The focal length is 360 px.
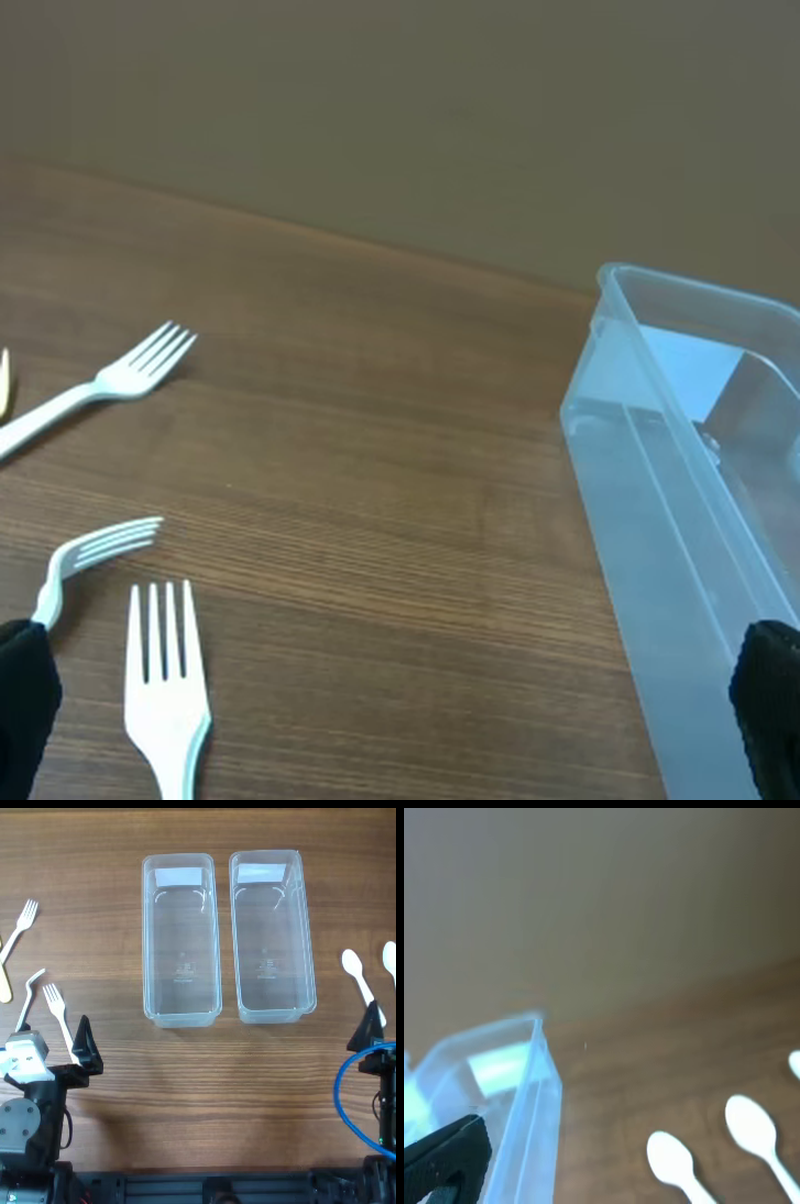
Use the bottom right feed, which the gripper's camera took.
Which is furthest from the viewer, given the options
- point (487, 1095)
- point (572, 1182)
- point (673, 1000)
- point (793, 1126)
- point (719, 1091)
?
point (673, 1000)

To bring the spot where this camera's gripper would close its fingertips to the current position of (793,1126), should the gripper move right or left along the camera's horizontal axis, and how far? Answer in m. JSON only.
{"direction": "right", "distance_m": 0.153}

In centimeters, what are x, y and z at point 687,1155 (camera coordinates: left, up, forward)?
(-7.3, -12.9, 29.9)

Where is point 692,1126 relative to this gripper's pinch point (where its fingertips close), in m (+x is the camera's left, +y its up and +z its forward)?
(-0.072, -0.081, 0.240)

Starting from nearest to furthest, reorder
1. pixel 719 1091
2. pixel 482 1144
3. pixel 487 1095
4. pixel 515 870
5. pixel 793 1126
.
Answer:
pixel 482 1144 → pixel 793 1126 → pixel 719 1091 → pixel 487 1095 → pixel 515 870

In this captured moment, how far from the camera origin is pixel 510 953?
1.966 ft

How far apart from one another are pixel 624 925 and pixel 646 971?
8.8 centimetres

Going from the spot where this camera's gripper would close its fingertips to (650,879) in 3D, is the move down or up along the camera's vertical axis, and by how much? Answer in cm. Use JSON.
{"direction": "up", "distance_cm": 23.1}

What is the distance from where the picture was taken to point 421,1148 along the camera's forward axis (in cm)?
7.9

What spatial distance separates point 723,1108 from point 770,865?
1.363 ft

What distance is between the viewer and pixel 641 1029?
1.766ft

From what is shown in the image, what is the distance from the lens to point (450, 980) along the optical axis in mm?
617

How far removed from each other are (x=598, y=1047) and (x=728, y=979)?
0.263 meters

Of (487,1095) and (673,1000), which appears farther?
(673,1000)

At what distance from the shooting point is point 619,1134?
1.176 ft

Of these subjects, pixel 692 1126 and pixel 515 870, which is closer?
pixel 692 1126

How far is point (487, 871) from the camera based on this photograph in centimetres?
54.8

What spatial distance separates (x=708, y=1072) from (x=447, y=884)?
453mm

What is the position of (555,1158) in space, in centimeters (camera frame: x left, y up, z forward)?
(4.4, -14.9, 35.9)

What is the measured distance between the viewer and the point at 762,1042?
415mm

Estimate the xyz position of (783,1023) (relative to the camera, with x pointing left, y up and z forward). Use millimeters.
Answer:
(-236, -22, 433)

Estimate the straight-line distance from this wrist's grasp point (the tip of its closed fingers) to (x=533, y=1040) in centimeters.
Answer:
30.1

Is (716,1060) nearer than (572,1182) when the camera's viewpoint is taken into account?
No

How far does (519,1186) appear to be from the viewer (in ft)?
0.888

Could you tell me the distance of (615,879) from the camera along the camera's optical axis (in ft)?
1.812

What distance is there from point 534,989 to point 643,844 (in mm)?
293

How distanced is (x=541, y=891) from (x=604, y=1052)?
262 mm
